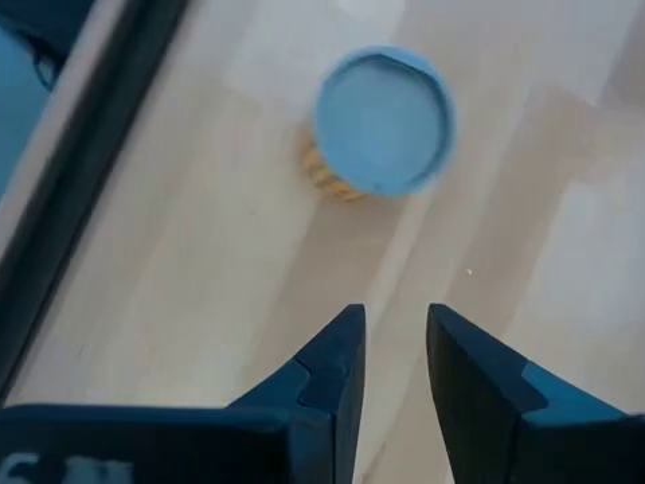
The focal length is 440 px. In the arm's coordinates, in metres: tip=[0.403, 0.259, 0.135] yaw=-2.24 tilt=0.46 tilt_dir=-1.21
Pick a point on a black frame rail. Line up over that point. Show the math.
Black frame rail: pixel (31, 269)
Going straight down, the gripper lands at: (312, 291)
Error right in the picture ≈ -0.132 m
Error up in the picture ≈ 0.013 m
Picture right, in the arm's axes = (cos(yaw), sin(yaw)) = (cos(-2.24), sin(-2.24)) = (-0.620, -0.784)
Picture up, in the arm's axes = (-sin(yaw), cos(yaw)) = (0.784, -0.620)
Move = error right * picture right + error up * picture up = -0.132 * (-0.620, -0.784) + 0.013 * (0.784, -0.620) = (0.092, 0.095) m
New position = tip + move = (0.403, 0.259) + (0.092, 0.095) = (0.495, 0.354) m
Length of the move = sqrt(0.092^2 + 0.095^2) = 0.132 m
Lined up before the move (within 0.02 m)? 0.132 >= 0.02, so no
